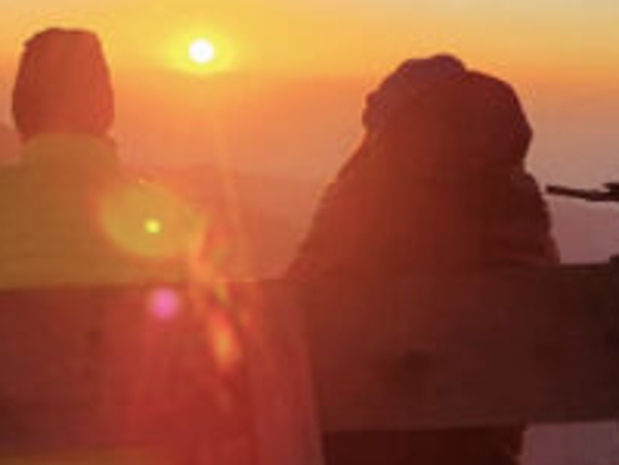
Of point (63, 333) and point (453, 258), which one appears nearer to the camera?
point (63, 333)

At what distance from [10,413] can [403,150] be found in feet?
4.97

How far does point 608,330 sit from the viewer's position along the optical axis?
10.5 feet

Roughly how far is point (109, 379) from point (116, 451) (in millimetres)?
385

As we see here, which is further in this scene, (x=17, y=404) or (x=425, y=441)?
(x=425, y=441)

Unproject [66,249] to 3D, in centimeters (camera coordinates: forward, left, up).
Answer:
(322, 53, -4)

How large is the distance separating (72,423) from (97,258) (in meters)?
0.39

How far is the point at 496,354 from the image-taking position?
315 cm

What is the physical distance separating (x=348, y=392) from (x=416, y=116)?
1221 mm

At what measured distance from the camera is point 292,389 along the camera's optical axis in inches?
119

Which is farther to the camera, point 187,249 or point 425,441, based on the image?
point 425,441

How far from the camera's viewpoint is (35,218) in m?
3.20

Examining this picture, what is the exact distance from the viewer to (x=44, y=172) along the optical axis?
3.26m

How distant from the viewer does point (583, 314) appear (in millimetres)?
3187

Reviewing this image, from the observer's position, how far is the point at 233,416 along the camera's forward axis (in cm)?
310

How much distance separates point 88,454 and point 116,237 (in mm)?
489

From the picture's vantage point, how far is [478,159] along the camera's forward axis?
413 cm

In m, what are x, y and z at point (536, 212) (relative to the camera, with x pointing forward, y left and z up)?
(4.30, -0.64, 0.06)

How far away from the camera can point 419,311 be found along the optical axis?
3128mm

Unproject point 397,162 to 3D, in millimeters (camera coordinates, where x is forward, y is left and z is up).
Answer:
(4107, -237, 189)

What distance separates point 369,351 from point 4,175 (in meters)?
0.87
